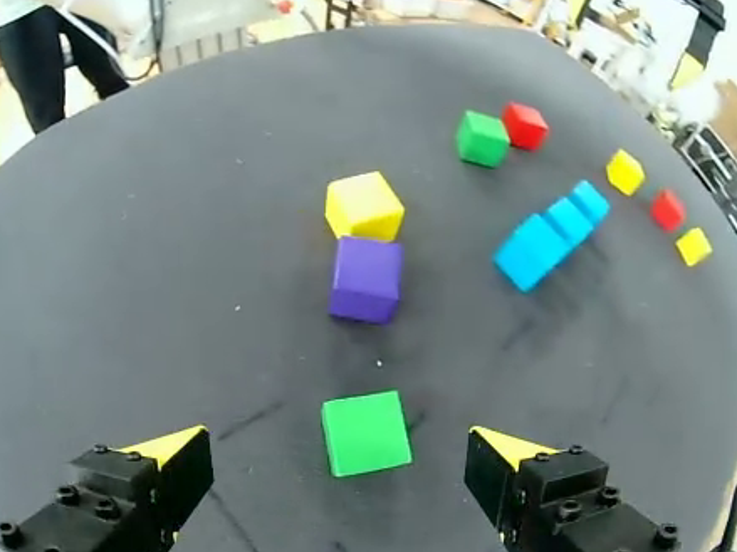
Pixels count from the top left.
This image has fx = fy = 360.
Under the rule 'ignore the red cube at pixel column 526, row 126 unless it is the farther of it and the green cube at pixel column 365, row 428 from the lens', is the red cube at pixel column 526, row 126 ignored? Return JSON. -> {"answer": "no"}
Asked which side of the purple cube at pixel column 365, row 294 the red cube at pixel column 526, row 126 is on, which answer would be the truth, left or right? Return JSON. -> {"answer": "right"}
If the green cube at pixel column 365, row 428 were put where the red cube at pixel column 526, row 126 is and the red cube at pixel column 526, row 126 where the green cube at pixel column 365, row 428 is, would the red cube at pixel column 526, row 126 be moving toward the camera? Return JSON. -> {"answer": "yes"}
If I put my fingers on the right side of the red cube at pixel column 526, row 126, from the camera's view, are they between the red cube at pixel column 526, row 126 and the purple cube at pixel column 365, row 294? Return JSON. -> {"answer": "no"}
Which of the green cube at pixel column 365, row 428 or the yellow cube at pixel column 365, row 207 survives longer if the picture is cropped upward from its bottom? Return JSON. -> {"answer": "the yellow cube"}
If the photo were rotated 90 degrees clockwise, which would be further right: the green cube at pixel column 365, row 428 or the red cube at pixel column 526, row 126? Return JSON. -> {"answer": "the red cube"}
